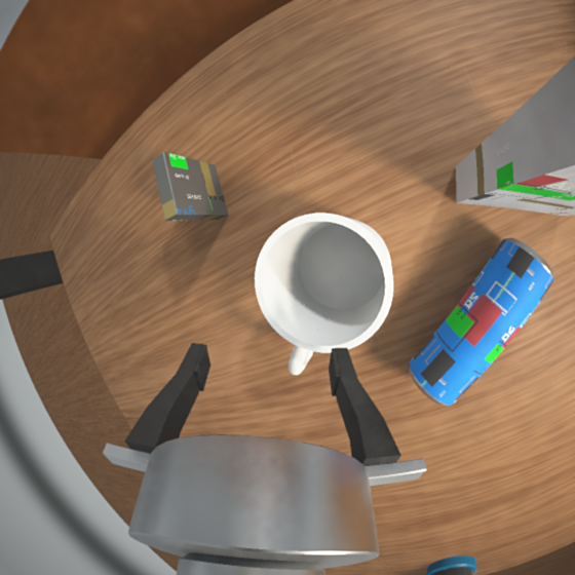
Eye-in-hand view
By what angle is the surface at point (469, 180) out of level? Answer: 90°.
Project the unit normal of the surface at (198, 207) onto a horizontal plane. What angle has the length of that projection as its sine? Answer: 90°.
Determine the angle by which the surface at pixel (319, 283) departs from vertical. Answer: 90°.
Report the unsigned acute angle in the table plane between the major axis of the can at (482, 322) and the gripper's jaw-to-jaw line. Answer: 59°.
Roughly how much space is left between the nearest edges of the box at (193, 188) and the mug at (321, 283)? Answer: 7.8 cm.
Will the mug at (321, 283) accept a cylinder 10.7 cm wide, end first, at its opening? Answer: No.
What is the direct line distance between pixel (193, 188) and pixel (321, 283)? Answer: 13.6 cm.
